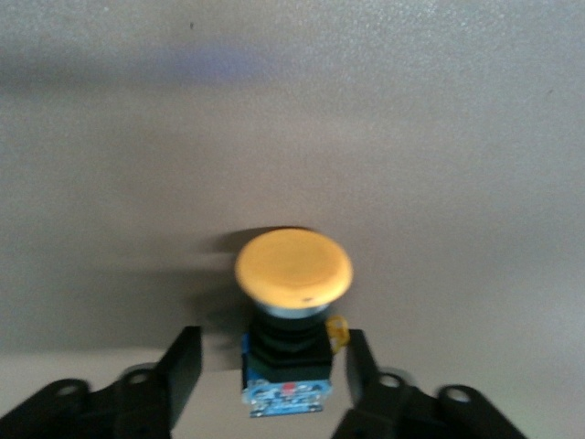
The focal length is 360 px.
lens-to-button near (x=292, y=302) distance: 111 millimetres
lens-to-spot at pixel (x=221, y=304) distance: 149 millimetres
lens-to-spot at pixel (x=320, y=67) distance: 108 millimetres
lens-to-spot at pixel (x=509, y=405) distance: 224 millimetres
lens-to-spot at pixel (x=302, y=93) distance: 111 millimetres
